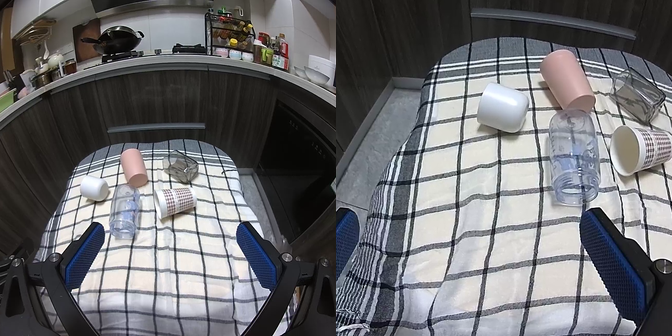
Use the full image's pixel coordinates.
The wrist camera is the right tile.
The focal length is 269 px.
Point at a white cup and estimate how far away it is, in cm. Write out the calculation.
Position in the image: (501, 108)
Opposite edges: (479, 100), (526, 116)
Size in pixels = sqrt((526 - 479)^2 + (116 - 100)^2) = 50 px
Physical size: about 7.0 cm
Distance from the camera = focal length * physical size / size in pixels = 269 * 7.0 / 50 = 37.7 cm
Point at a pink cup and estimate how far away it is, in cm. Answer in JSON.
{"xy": [566, 85], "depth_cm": 40.7}
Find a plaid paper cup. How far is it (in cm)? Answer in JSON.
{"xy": [641, 149], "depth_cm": 30.2}
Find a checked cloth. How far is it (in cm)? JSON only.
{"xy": [495, 274], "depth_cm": 27.4}
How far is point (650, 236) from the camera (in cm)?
27.9
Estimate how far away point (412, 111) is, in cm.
114.6
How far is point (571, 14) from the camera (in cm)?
76.5
